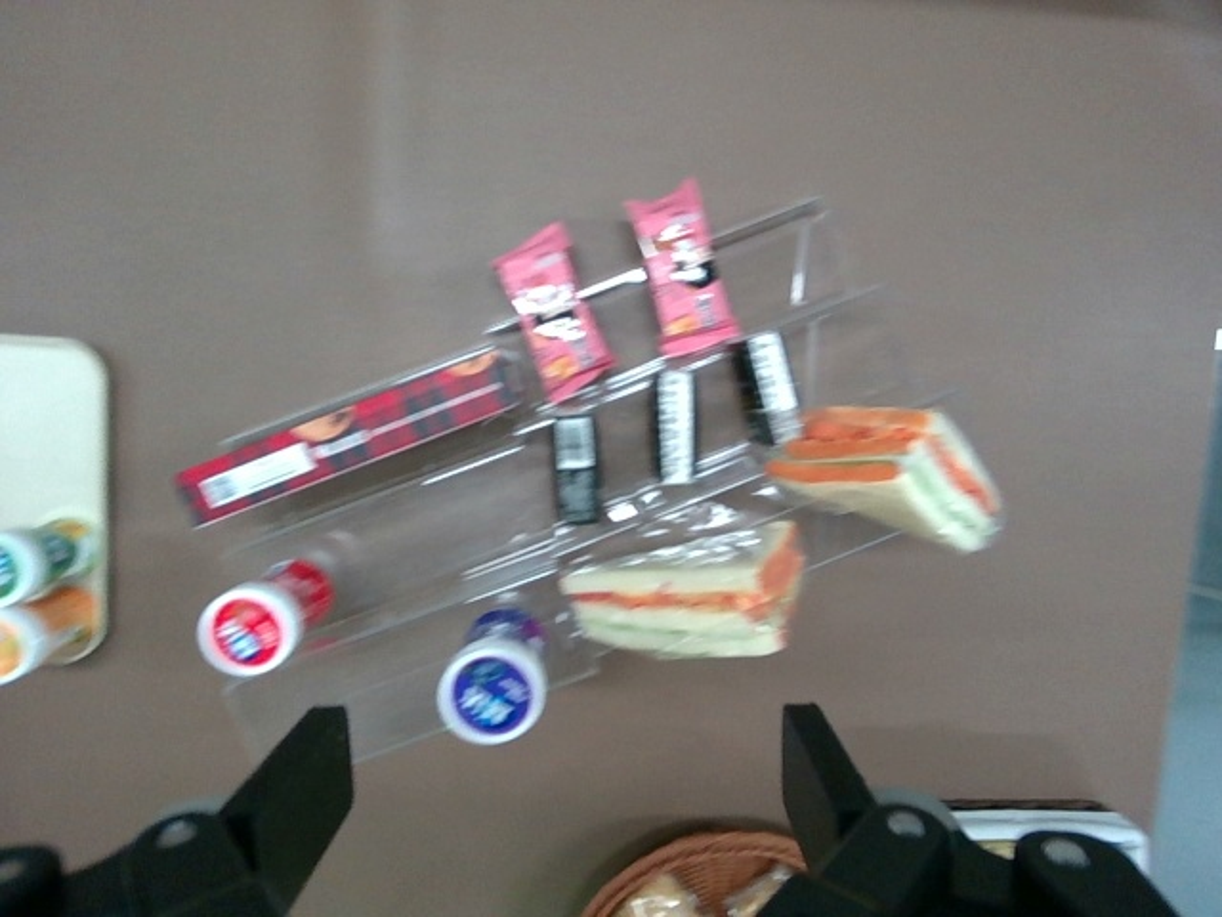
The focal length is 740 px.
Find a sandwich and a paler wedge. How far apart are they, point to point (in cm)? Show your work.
Sandwich: at (894, 465), depth ≈ 37.8 cm
Paler wedge: at (688, 589), depth ≈ 40.3 cm
Gap across the image ≈ 12.4 cm
Depth gap = 40.3 - 37.8 = 2.5 cm
Straight-line distance = √(gap across the image² + depth gap²) = √(12.4² + 2.5²) = 12.6 cm
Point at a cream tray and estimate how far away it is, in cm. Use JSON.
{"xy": [48, 440], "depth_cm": 59.4}
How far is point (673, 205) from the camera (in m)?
0.549
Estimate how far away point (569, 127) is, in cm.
59.5
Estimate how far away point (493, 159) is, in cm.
59.4
